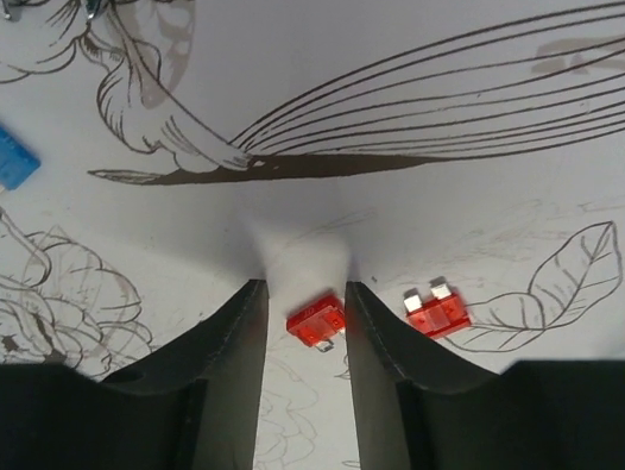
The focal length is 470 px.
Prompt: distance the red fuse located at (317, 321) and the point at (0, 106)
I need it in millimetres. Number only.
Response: 112

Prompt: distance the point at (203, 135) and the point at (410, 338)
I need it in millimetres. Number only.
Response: 77

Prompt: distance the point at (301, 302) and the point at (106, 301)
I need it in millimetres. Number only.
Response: 65

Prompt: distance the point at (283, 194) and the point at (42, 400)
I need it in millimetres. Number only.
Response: 107

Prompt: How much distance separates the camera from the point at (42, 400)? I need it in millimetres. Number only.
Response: 33

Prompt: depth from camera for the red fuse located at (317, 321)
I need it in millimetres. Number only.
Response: 156

